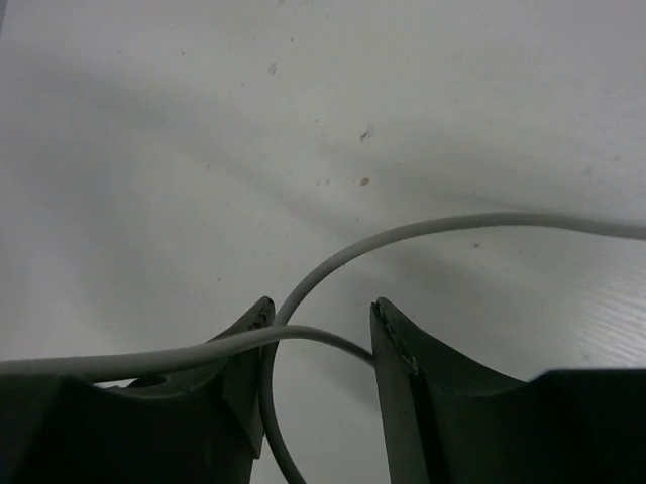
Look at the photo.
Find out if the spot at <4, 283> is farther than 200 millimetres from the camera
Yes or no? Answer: yes
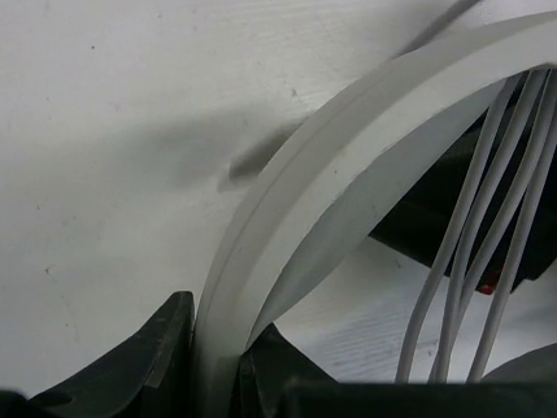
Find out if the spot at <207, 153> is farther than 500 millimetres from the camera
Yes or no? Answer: no
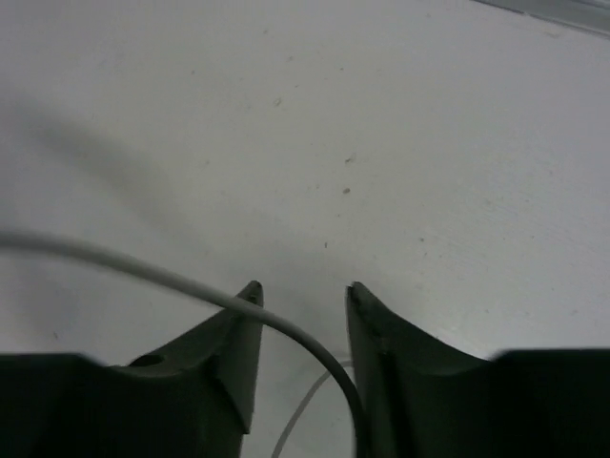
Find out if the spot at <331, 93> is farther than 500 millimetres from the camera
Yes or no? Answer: no
